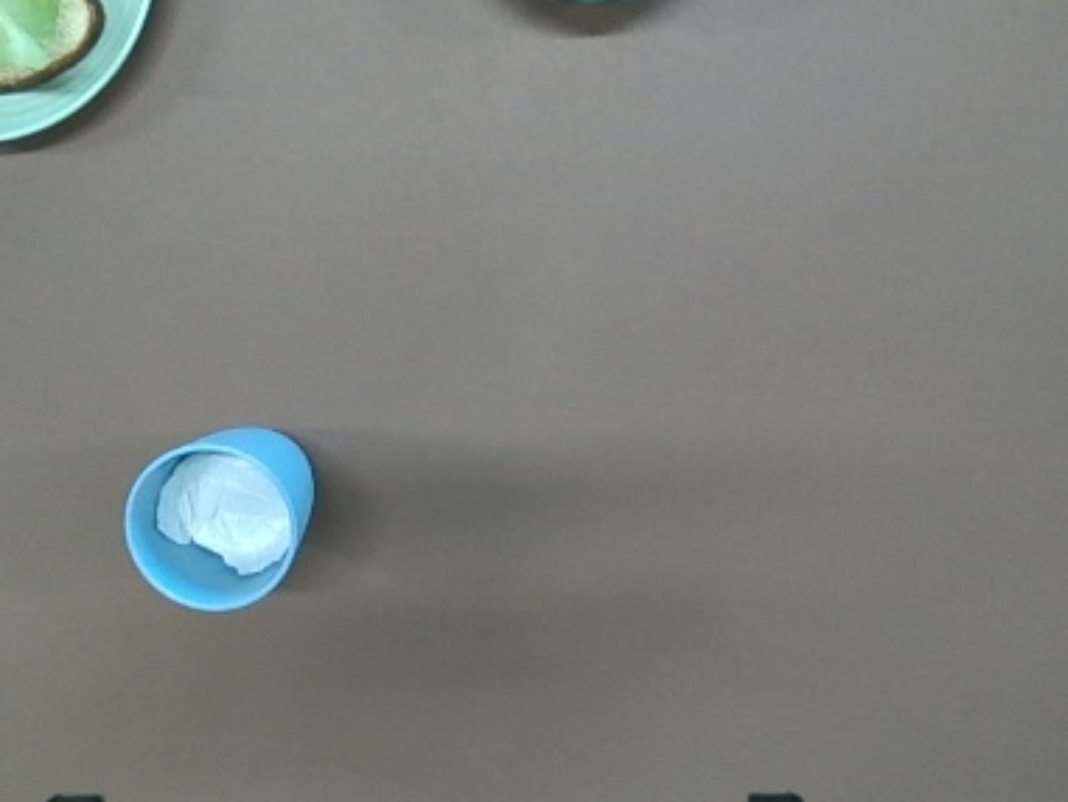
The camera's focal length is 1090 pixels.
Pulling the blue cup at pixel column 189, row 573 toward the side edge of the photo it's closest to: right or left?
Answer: left
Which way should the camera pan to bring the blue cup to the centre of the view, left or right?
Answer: left
